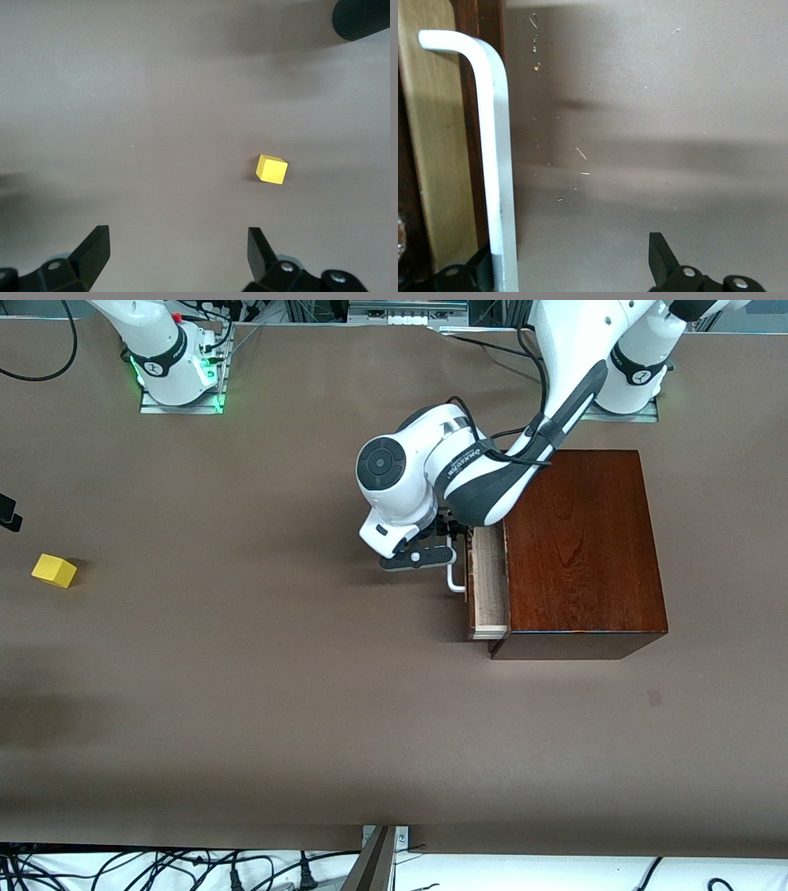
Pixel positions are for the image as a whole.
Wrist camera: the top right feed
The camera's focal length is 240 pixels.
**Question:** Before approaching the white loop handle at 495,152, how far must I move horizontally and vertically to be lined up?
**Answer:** 3.7 cm to the left and 6.5 cm up.

